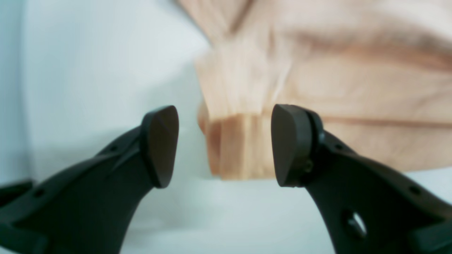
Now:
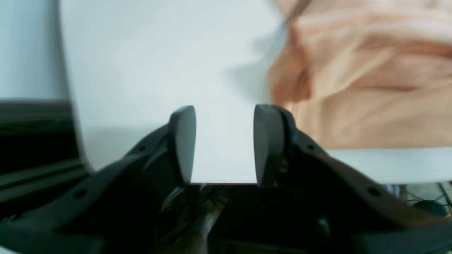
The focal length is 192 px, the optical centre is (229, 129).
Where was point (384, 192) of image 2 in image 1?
on the gripper
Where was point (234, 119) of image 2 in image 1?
[220, 223]
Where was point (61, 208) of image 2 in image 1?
on the gripper
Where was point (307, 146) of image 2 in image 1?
on the gripper
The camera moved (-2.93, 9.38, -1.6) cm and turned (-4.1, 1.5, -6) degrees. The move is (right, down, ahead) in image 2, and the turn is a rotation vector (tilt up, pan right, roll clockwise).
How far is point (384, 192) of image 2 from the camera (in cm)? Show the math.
In image 1: it moves with the camera, so can't triangulate
Depth ≈ 5.8 cm
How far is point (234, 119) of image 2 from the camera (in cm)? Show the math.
In image 1: (220, 223)
Lens distortion: small
With the camera's turn undone = (220, 223) rotated by (4.1, -1.5, 6) degrees = (207, 205)
Disparity in y = 205 − 119 = 86 px
Pixels from centre = 205 − 129 = 76 px
Depth = (focal length × move down − pixels from centre × move ahead) ÷ disparity = (192 × 9.38 − 76 × (-1.6)) ÷ 86 = (1800.96 − (-121.6)) ÷ 86 = 1922.56 ÷ 86 = 22.4 cm
